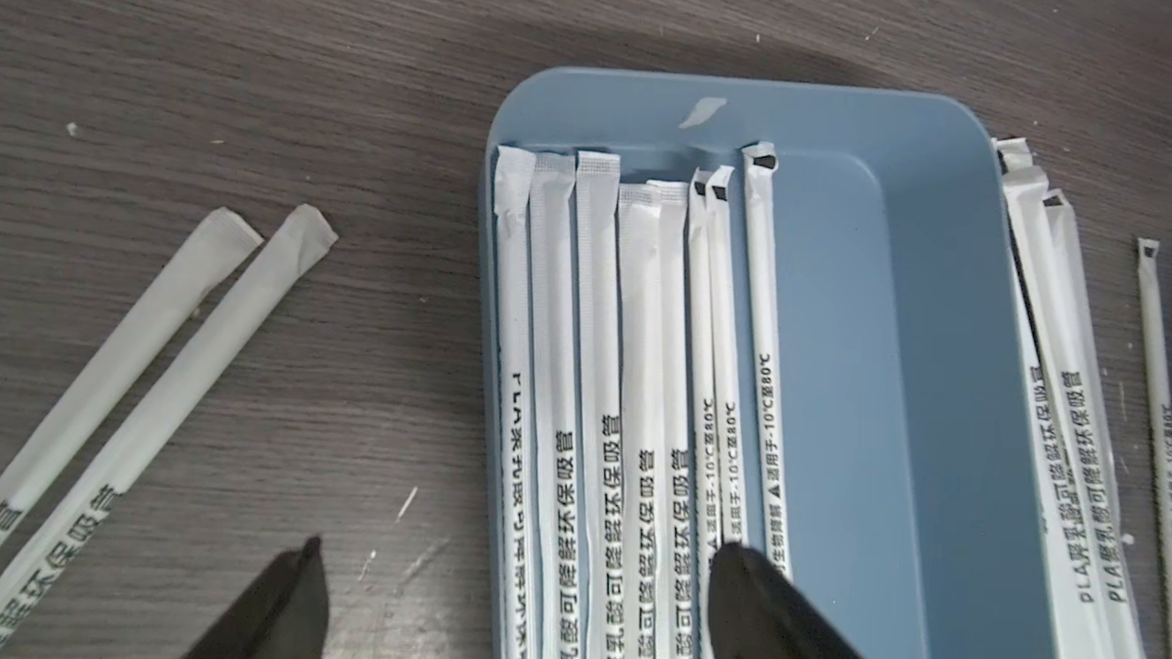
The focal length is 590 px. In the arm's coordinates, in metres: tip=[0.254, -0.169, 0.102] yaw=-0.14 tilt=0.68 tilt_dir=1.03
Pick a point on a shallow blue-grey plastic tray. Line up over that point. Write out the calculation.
Shallow blue-grey plastic tray: at (917, 552)
Spot straight below the gripper: (412, 476)
Gap right in the image ≈ 0.191 m
Gap up in the image ≈ -0.037 m
Image right, in the arm's axes = (cos(yaw), sin(yaw)) = (cos(-0.14), sin(-0.14)) = (0.990, -0.140)
Image up, in the arm's axes = (-sin(yaw), cos(yaw)) = (0.140, 0.990)
Move = gap right * image right + gap up * image up = 0.191 * (0.990, -0.140) + (-0.037) * (0.140, 0.990) = (0.184, -0.063) m
Target = tip + move = (0.254, -0.169) + (0.184, -0.063) = (0.438, -0.232) m
Length of the move = sqrt(0.184^2 + (-0.063)^2) = 0.194 m
Lined up before the move (within 0.02 m)? 0.194 >= 0.02, so no
